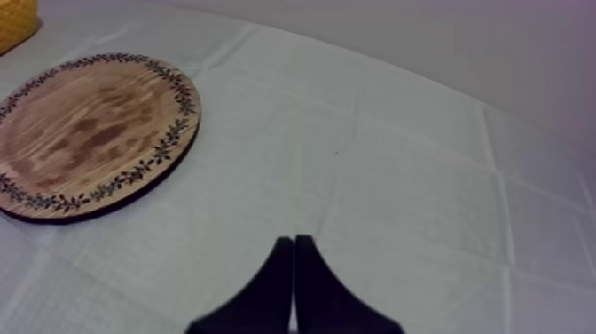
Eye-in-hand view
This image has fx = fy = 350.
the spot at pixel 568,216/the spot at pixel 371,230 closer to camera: spot at pixel 371,230
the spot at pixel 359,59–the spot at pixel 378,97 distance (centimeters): 11.3
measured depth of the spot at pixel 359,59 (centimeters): 58.7
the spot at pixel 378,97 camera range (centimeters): 51.3
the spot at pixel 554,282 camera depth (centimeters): 32.8
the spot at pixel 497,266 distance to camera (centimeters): 33.2
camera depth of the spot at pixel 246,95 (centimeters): 44.5
